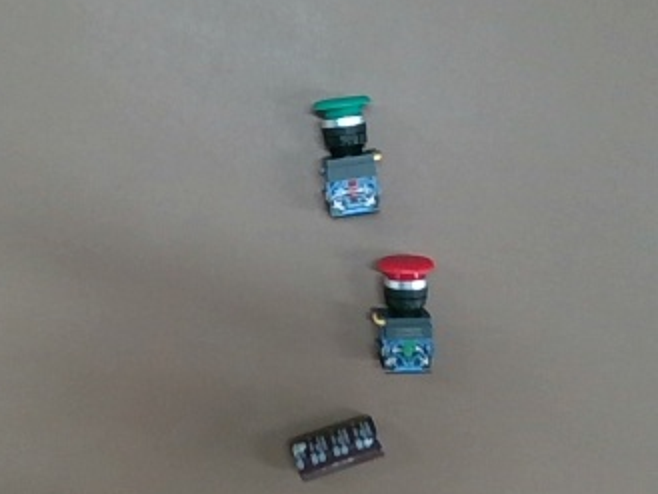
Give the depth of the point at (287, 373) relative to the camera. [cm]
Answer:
Maybe 56.0 cm.
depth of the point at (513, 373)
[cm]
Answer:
It's 57.7 cm away.
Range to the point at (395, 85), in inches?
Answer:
The depth is 21.3 in.
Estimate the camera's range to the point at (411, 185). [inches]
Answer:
Somewhere near 21.7 in.
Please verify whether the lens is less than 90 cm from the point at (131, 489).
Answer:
Yes.
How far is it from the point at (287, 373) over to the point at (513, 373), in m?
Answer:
Approximately 0.163 m.
